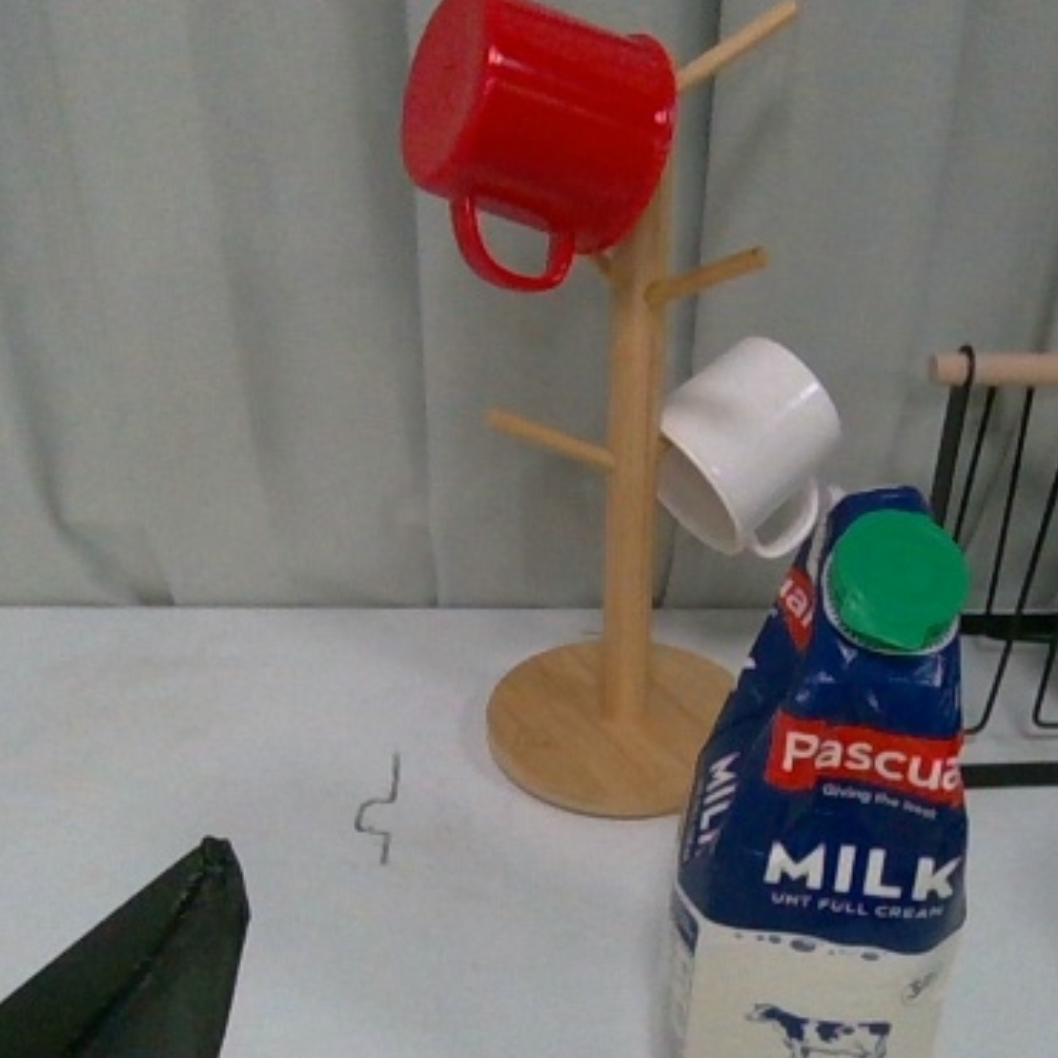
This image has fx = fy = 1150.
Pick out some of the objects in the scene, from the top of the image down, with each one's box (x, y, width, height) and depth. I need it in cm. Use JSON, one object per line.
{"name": "wooden mug tree", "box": [486, 0, 312, 818], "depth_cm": 52.0}
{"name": "white cup", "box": [658, 337, 183, 221], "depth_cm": 46.0}

